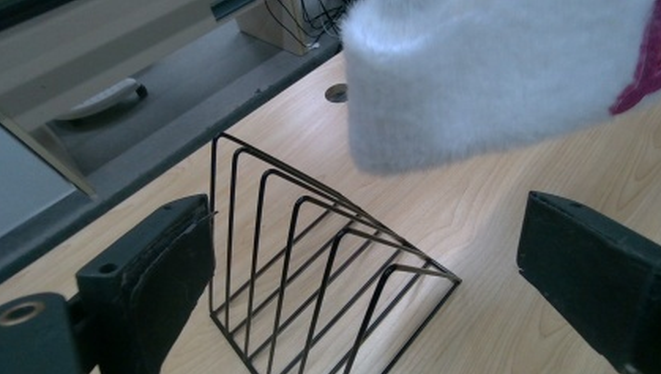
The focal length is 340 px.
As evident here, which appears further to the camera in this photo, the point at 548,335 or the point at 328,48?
the point at 328,48

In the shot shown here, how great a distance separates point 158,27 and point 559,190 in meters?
1.369

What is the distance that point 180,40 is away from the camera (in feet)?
4.329

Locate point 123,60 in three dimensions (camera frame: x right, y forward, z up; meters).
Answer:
(-0.738, 1.216, 0.451)

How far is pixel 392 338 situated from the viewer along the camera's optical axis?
30.4 centimetres

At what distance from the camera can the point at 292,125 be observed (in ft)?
1.654

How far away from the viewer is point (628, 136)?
39.8cm

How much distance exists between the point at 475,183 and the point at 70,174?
4.626 ft

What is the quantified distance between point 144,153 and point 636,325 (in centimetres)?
162.9

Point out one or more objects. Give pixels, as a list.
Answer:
- beanie (486, 79)
- wire rack (317, 267)

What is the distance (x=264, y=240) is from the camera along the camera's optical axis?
388mm

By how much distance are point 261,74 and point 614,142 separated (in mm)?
1518

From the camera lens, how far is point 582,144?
40.2 centimetres

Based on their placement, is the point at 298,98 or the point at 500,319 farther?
the point at 298,98

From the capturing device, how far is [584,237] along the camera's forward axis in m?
0.072

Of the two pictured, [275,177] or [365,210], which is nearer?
[365,210]

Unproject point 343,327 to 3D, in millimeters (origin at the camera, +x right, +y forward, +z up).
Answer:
(12, 316, -130)

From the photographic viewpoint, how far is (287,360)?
1.003 feet
